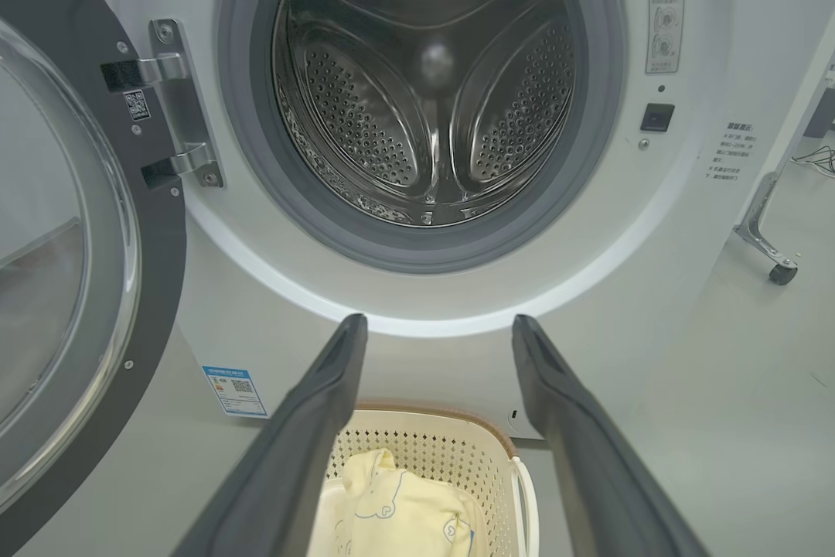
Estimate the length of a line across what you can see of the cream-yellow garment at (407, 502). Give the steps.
Physical span ≈ 16.2 cm
Edge pixels: (339, 502), (476, 502)
Span in the image = 476 - 339 = 137 px
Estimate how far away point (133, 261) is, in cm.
22.5
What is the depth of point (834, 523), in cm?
47.8
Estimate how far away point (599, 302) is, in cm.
39.5
